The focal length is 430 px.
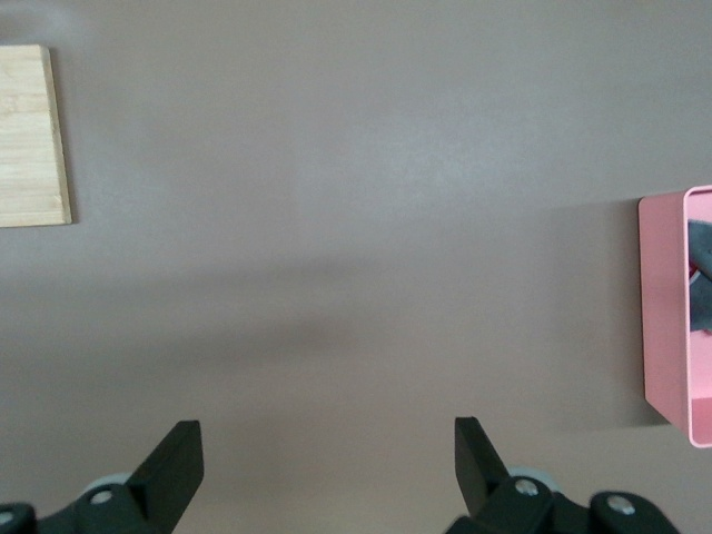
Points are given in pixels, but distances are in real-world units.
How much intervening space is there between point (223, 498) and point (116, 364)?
0.263m

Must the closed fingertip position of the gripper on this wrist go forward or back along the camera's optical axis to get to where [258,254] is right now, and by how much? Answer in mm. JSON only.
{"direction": "forward", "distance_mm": 445}

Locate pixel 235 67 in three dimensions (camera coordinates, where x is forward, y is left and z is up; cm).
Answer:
(57.7, 16.6, 27.2)

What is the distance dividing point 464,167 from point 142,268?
0.476m

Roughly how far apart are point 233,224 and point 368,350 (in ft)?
0.867

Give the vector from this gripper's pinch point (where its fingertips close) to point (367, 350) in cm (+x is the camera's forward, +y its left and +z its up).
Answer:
(45.9, -2.4, -5.9)

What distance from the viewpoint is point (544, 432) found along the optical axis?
632mm

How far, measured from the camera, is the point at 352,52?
0.570 meters

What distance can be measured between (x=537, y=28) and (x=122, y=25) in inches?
21.74

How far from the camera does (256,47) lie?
572 mm

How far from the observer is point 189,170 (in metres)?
0.596

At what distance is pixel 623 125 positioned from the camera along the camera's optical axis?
22.51 inches

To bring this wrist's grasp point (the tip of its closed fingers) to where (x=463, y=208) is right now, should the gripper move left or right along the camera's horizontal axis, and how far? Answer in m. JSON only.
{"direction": "right", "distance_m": 0.155}

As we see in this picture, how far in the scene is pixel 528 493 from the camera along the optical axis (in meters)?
0.102

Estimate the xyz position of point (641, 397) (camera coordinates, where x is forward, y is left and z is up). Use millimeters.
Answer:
(621, -412, -188)

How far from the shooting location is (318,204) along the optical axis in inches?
23.53

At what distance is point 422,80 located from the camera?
1.876 ft

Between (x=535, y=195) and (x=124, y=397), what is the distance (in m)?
0.667

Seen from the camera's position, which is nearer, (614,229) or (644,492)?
(614,229)

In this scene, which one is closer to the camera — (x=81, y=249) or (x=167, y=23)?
(x=167, y=23)

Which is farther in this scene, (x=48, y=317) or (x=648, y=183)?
(x=48, y=317)

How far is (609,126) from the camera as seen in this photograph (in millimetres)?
572

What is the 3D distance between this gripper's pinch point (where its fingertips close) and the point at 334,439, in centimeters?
51.8

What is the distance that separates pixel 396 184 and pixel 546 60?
10.01 inches

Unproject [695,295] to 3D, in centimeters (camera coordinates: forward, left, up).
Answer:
(58.0, -45.9, -3.6)
